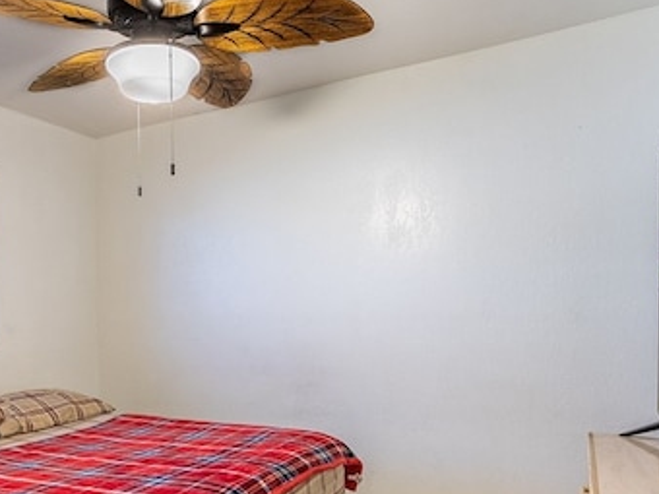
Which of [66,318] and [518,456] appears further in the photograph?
[66,318]

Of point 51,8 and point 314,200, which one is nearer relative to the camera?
point 51,8

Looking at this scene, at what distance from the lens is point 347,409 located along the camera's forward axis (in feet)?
9.78

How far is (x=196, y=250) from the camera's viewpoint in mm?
3444

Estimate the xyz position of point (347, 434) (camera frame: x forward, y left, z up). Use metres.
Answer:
(2.96, -0.09, -1.03)

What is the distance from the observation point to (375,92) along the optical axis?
10.2 ft

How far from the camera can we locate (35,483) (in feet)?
5.38

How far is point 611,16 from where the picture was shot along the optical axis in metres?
2.75

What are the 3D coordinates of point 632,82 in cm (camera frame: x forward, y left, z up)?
(271, -126, 68)

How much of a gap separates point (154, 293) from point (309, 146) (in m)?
1.41

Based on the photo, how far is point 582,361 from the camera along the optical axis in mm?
2635

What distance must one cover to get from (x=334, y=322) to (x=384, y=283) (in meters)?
0.35

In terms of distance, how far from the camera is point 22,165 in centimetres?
322

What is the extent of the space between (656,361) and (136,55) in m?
2.38

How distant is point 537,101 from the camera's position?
2835 millimetres

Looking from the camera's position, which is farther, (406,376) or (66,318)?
(66,318)

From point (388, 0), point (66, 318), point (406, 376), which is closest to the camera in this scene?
point (388, 0)

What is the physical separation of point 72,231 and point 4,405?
54.5 inches

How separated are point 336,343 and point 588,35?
72.1 inches

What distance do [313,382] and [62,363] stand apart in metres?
1.71

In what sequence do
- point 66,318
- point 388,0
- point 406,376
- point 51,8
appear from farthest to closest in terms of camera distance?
1. point 66,318
2. point 406,376
3. point 388,0
4. point 51,8

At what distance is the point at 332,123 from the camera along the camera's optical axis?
3.19 metres

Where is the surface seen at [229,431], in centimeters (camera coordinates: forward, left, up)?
(247, 48, -87)
